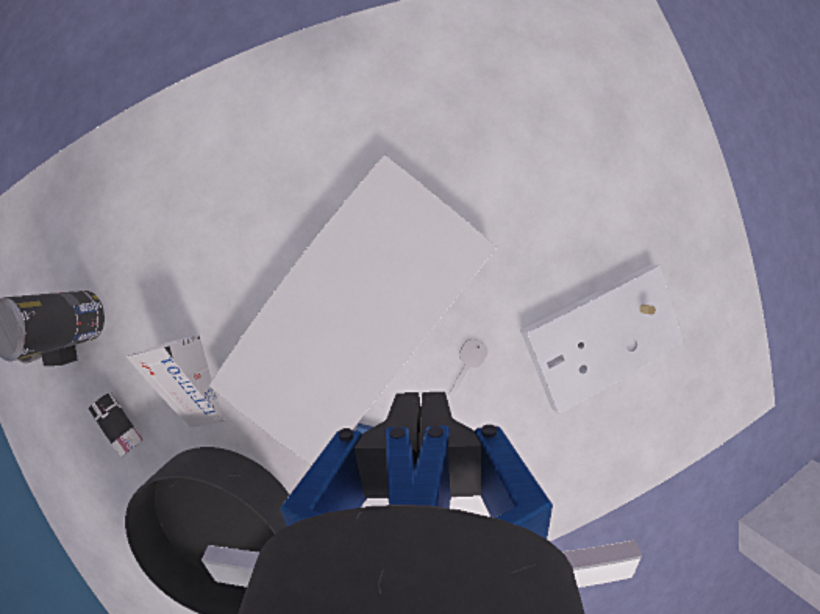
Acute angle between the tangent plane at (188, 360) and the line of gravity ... 0 deg
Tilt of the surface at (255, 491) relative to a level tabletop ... 90 deg
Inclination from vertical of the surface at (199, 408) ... 49 deg
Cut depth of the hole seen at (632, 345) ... 0.005 m
